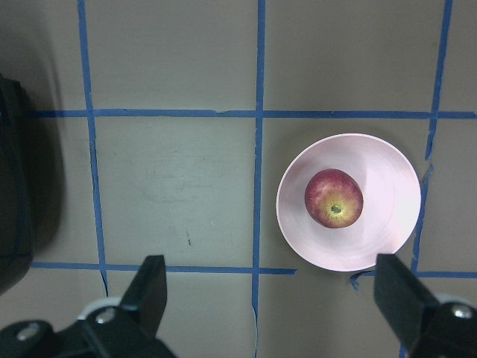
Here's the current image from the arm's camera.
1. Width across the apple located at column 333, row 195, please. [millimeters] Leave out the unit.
71
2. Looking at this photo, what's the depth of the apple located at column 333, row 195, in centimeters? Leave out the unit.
43.1
